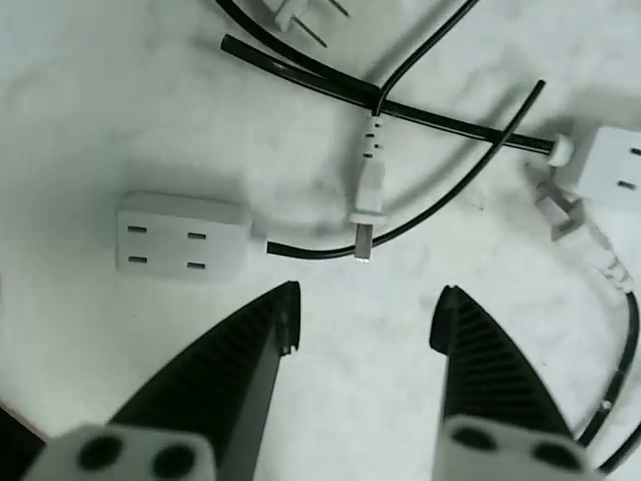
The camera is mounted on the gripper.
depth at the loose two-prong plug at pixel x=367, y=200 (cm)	16.7
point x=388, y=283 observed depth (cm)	19.4
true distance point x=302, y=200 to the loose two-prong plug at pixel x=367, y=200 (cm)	2.9
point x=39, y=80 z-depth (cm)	16.5
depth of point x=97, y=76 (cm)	16.6
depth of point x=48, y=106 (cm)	16.8
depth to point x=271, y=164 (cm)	17.8
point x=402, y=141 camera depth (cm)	17.7
